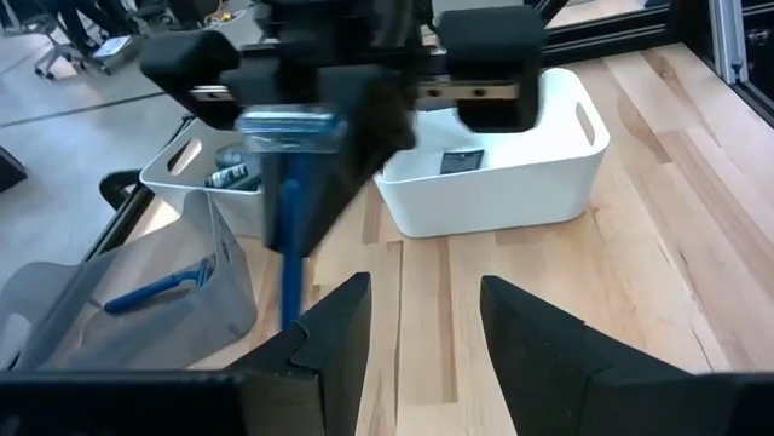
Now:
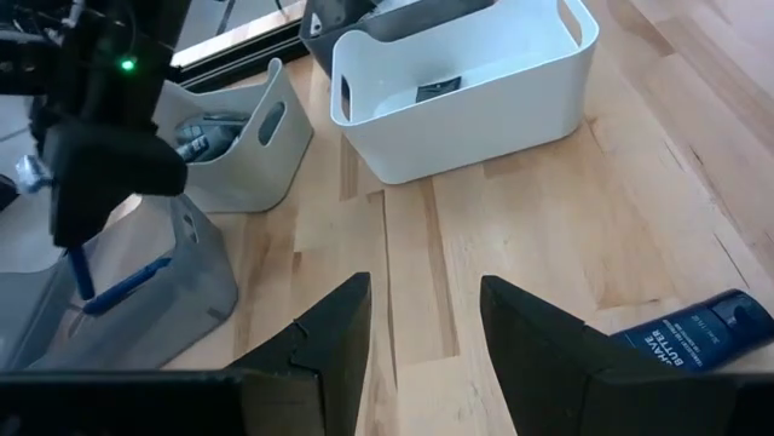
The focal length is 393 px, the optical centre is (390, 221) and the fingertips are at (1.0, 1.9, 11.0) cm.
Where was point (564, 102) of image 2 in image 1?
[573, 192]
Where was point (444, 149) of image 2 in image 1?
[464, 213]
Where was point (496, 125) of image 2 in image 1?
[512, 202]
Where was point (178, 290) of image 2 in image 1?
[198, 302]
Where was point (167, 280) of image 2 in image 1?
[189, 291]
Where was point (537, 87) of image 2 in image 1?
[553, 178]
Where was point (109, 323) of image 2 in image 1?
[127, 325]
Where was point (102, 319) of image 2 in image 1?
[120, 319]
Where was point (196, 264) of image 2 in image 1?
[220, 280]
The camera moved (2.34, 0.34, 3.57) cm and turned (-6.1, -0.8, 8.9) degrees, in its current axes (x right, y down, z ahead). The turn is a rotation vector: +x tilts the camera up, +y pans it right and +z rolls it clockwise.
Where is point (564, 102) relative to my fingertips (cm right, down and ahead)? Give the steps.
In image 1: (573, 192)
Lens distortion: small
Without the rotation = (573, 192) rotated by (6.1, 0.8, -8.9) degrees = (573, 120)
Shift in y = 120 - 102 = 18 px
Pixels from centre = 120 - 221 = -101 px
Depth = (focal length × move down - pixels from centre × move ahead) / shift = (393 × 0.34 - (-101) × 3.57) / 18 = (133.62 - (-360.57)) / 18 = 494.19 / 18 = 27.5 cm
Right of the camera = (x - centre x) × depth / focal length = (564 - 390) × 27.5 / 393 = 12.2 cm
Down from the camera = (y - centre y) × depth / focal length = (102 - 221) × 27.5 / 393 = -8.3 cm
From the fingertips = (right, down, depth) - fingertips = (12.2, -8.3, 27.5) - (1.0, 1.9, 11.0) = (11.2, -10.2, 16.5) cm
Between the fingers? no
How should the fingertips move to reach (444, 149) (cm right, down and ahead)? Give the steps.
In image 1: (464, 213)
Lens distortion: small
Without the rotation = (464, 213) rotated by (6.1, 0.8, -8.9) degrees = (465, 159)
Shift in x = 465 - 444 = 21 px
Pixels from centre = 465 - 390 = 75 px
Depth = (focal length × move right - pixels from centre × move ahead) / shift = (393 × 2.34 - 75 × 3.57) / 21 = (919.62 - 267.75) / 21 = 651.87 / 21 = 31.0 cm
Right of the camera = (x - centre x) × depth / focal length = (444 - 390) × 31.0 / 393 = 4.3 cm
Down from the camera = (y - centre y) × depth / focal length = (149 - 221) × 31.0 / 393 = -5.7 cm
From the fingertips = (right, down, depth) - fingertips = (4.3, -5.7, 31.0) - (1.0, 1.9, 11.0) = (3.3, -7.6, 20.0) cm
Between the fingers? no
